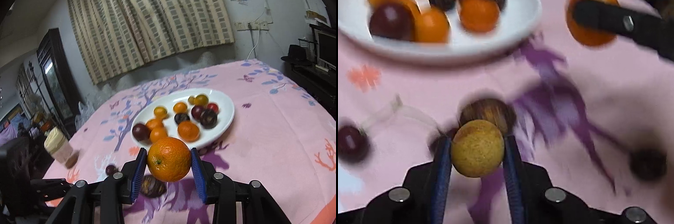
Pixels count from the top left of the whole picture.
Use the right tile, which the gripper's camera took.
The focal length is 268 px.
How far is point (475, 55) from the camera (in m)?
0.232
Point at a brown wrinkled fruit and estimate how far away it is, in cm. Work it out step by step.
Pixel: (491, 112)
Opposite edges: (462, 107), (516, 120)
Span in the image = √((516 − 462)² + (120 − 107)²) = 56 px
Real span ≈ 4.0 cm
Distance = focal length × real span / span in the image = 268 × 4.0 / 56 = 19.1 cm
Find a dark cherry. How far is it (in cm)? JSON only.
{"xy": [350, 143], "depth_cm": 15.7}
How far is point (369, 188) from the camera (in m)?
0.157
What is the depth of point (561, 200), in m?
0.070
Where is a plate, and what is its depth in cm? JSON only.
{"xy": [523, 10], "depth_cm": 30.9}
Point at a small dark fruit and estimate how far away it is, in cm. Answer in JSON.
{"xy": [648, 163], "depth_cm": 17.6}
